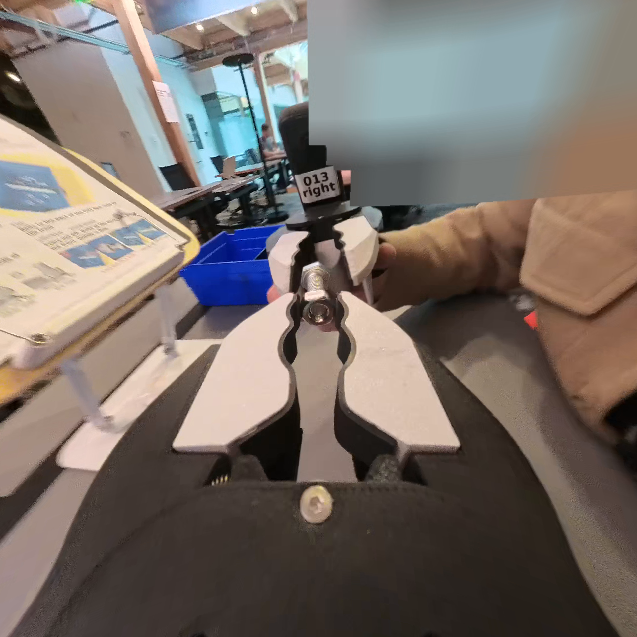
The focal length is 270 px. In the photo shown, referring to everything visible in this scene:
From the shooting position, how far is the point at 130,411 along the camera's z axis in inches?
14.12

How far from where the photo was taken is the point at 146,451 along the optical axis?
0.061m

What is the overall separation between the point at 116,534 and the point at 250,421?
1.19 inches

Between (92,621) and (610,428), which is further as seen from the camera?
(610,428)

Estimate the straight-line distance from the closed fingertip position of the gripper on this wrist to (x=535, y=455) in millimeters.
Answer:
258

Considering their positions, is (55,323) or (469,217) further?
(469,217)

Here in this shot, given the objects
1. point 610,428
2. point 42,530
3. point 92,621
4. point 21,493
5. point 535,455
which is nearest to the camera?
point 92,621

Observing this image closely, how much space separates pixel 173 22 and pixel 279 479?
522.7 cm

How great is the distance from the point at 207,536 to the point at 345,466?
0.248 m

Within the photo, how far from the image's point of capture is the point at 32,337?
0.668 ft

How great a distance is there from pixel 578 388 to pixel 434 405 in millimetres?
244

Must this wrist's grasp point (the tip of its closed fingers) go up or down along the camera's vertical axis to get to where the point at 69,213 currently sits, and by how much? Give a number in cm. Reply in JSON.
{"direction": "up", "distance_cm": 11.0}

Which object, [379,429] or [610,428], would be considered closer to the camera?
[379,429]

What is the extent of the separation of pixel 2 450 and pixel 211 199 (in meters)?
2.865

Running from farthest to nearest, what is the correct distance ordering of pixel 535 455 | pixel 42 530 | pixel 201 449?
pixel 42 530, pixel 535 455, pixel 201 449

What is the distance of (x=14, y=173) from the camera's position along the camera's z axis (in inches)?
11.66

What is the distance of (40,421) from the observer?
0.386 meters

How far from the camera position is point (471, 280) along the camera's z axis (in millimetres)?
408

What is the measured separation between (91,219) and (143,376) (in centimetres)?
23.3

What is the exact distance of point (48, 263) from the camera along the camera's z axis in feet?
0.852

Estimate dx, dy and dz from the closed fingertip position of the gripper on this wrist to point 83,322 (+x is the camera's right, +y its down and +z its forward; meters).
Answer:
(-0.207, 0.014, 0.093)

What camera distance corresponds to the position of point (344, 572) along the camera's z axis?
4.1 cm

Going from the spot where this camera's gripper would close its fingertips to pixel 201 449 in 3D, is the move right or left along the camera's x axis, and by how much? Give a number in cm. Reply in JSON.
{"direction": "left", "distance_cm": 2.7}

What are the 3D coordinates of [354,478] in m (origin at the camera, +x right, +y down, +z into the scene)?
(0.034, 0.151, 0.253)

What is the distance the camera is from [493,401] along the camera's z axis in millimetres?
292

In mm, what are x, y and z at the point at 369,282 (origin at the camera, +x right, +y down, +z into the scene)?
(36, -25, 189)

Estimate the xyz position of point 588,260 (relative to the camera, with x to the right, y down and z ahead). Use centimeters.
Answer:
(22.9, -4.9, 22.7)
